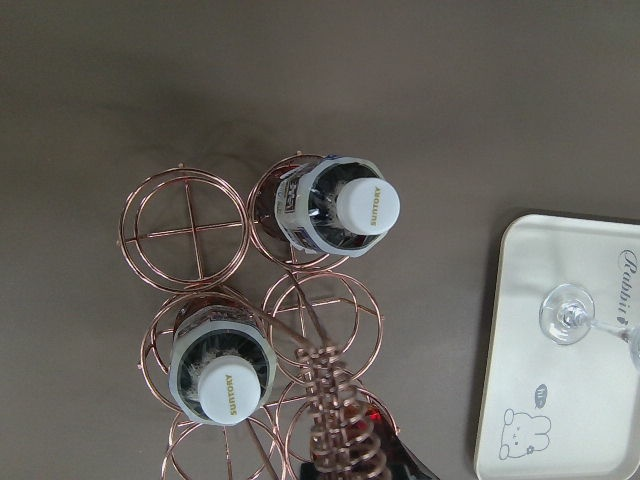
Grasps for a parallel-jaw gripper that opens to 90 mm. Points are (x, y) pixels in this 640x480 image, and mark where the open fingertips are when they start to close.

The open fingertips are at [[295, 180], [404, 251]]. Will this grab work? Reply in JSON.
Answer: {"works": true}

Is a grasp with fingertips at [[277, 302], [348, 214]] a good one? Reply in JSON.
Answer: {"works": false, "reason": "finger_hits_object"}

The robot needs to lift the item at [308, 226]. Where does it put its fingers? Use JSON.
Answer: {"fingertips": [[325, 154], [362, 283]]}

